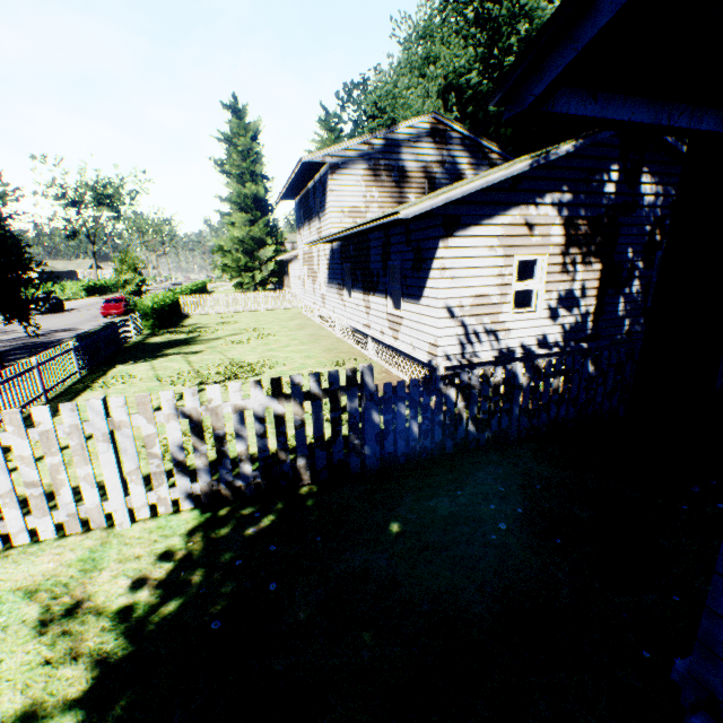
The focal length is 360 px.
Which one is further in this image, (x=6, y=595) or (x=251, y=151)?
(x=251, y=151)

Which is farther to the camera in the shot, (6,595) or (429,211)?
(429,211)

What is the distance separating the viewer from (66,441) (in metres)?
7.94

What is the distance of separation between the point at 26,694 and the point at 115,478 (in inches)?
89.4

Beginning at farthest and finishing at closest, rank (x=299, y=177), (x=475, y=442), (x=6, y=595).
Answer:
(x=299, y=177)
(x=475, y=442)
(x=6, y=595)

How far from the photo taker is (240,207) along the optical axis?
137ft

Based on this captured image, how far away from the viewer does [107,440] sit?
190 inches

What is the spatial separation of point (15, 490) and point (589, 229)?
12.6 metres

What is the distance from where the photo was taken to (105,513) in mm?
5070

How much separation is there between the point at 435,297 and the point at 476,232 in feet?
5.78

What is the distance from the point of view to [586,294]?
10.0 metres

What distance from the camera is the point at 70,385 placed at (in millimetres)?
11891

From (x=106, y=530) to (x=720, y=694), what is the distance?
21.1ft

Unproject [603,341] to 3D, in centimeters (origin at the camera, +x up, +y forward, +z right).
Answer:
(57, 1051, 704)

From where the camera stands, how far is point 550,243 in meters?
9.22

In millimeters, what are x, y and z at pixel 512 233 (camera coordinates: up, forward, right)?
(3117, 8789, 3667)

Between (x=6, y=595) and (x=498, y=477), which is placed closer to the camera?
(x=6, y=595)

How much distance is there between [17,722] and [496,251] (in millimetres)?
10129

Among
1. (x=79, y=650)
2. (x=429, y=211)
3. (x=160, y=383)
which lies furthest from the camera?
(x=160, y=383)

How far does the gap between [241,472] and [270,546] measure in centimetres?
124

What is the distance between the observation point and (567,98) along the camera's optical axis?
2.13m

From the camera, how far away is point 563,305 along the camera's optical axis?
32.2 ft

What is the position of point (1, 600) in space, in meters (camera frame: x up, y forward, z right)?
(-2.70, 4.08, -4.06)
